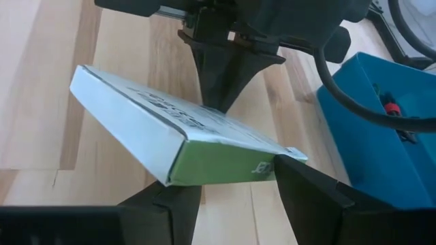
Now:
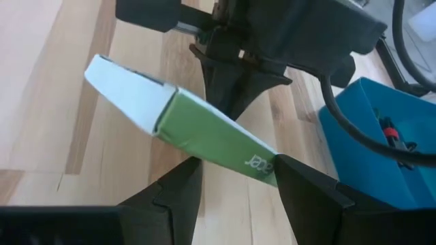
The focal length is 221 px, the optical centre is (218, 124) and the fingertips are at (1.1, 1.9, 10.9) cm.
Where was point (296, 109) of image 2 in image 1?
[293, 90]
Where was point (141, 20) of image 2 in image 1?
[121, 6]
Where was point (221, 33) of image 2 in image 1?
[208, 14]
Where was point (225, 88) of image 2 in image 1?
[217, 73]
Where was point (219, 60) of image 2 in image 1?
[207, 43]
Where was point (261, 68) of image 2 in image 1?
[253, 49]
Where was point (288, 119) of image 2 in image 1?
[285, 101]
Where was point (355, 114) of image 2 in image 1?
[354, 91]
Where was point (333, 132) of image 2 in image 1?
[332, 112]
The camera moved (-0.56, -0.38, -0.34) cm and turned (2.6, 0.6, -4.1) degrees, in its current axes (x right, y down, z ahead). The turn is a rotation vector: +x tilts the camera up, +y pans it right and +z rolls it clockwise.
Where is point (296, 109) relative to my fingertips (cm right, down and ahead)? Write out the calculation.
In image 1: (293, 90)
Lens distortion: small
With the camera's turn undone = (293, 90) rotated by (-2.6, -0.6, 4.1) degrees = (292, 106)
Parallax in x = 292 - 296 = -4 px, too small to triangulate
Estimated depth ≈ 28.5 cm
Right of the camera = (x - centre x) * depth / focal length = (296 - 218) * 28.5 / 221 = 10.1 cm
Down from the camera = (y - centre y) * depth / focal length = (109 - 124) * 28.5 / 221 = -1.9 cm
From the fingertips = (right, down, depth) - fingertips = (10.1, -1.9, 28.5) - (1.1, 1.9, 10.9) = (9.0, -3.8, 17.6) cm
Is that point where the fingertips would close? no
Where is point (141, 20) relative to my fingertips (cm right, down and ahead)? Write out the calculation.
In image 1: (121, 6)
Lens distortion: small
With the camera's turn undone = (121, 6) rotated by (-2.6, -0.6, 4.1) degrees = (129, 12)
Parallax in x = 129 - 141 = -12 px
Pixels from centre = 129 - 218 = -89 px
Depth = (focal length * move right - pixels from centre * move ahead) / parallax = (221 * (-0.56) - (-89) * (-0.34)) / (-12) = (-123.76 - 30.26) / (-12) = -154.02 / (-12) = 12.8 cm
Right of the camera = (x - centre x) * depth / focal length = (141 - 218) * 12.8 / 221 = -4.5 cm
Down from the camera = (y - centre y) * depth / focal length = (20 - 124) * 12.8 / 221 = -6.0 cm
From the fingertips = (right, down, depth) - fingertips = (-4.5, -6.0, 12.8) - (1.1, 1.9, 10.9) = (-5.6, -7.9, 1.9) cm
Is that point where the fingertips would close? no
